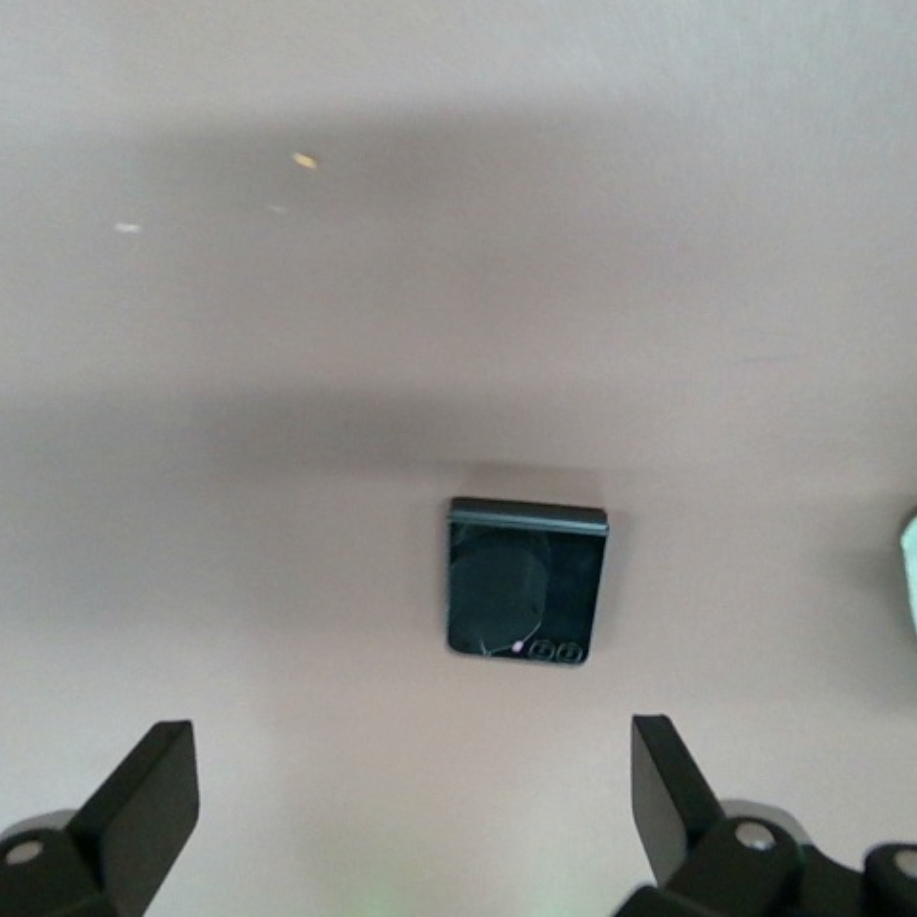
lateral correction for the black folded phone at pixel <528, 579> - 4.2 centimeters right
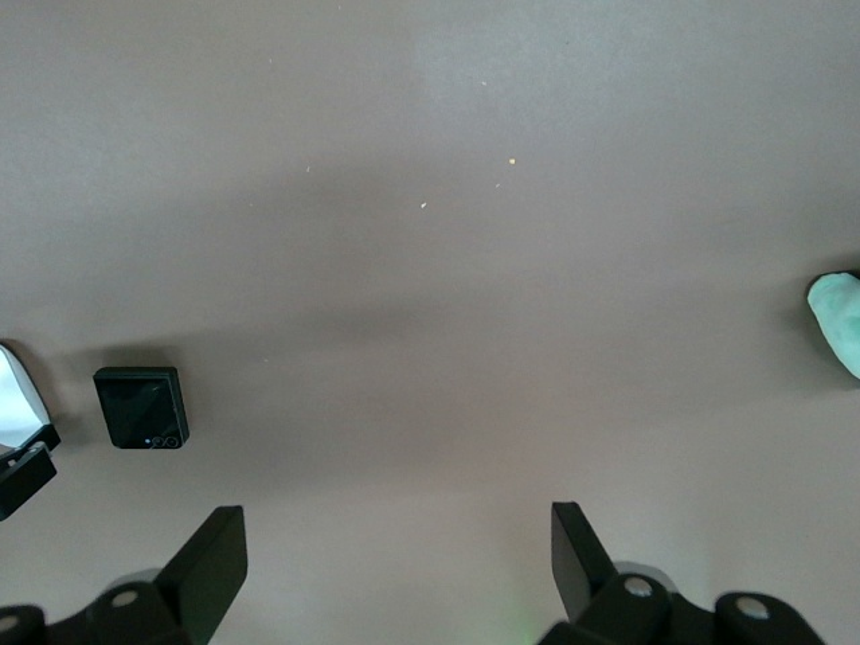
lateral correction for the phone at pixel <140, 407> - 26.2 centimeters left
